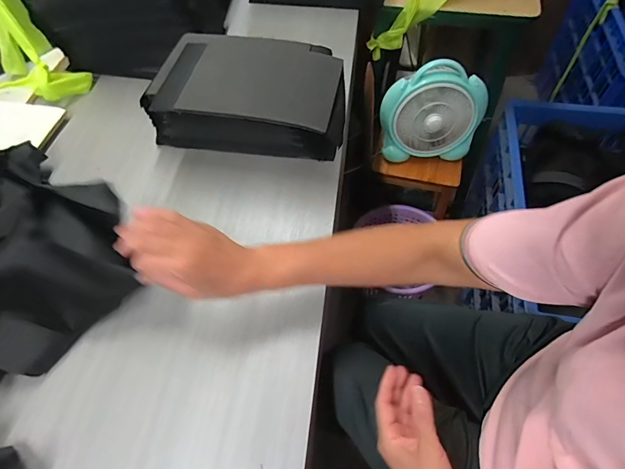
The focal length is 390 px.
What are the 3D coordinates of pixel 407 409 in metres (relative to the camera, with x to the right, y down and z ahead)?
(0.113, 0.209, 0.459)

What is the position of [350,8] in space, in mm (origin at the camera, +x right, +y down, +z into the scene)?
(83, -489, 833)

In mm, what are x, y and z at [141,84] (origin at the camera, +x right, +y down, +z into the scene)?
(-324, -284, 729)

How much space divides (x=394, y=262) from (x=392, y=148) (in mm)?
591

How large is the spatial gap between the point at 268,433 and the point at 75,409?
0.745 feet

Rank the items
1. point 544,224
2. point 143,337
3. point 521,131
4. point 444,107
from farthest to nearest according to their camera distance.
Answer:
1. point 521,131
2. point 444,107
3. point 143,337
4. point 544,224

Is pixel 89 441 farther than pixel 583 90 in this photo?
No

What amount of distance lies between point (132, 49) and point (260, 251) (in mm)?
513

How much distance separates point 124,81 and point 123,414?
59.6 centimetres

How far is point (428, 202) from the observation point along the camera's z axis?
124.7 centimetres

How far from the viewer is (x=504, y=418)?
45.9cm

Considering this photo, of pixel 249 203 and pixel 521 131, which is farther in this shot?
pixel 521 131

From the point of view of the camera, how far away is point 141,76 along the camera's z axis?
73.5 cm

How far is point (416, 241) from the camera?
1.395 feet

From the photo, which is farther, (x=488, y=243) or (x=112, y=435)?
(x=112, y=435)

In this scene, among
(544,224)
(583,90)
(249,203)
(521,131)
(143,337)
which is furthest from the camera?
(583,90)

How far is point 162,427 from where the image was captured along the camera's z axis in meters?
0.441

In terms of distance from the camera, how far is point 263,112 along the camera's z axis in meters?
0.519

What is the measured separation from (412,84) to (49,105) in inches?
28.37

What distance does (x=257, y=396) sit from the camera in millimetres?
456

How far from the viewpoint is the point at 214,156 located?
2.104 feet

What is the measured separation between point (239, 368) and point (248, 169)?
311 mm

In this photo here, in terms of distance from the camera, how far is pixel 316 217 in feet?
1.841
